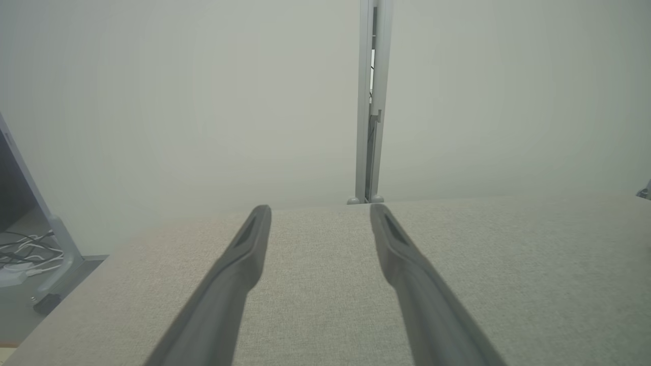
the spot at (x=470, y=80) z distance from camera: 65.9 centimetres.
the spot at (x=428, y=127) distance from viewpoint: 71.4 centimetres.
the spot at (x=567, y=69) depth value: 64.7 centimetres.
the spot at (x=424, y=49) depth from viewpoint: 62.6 centimetres.
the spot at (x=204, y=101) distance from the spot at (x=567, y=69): 99.0 centimetres.
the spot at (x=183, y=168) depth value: 72.8 centimetres.
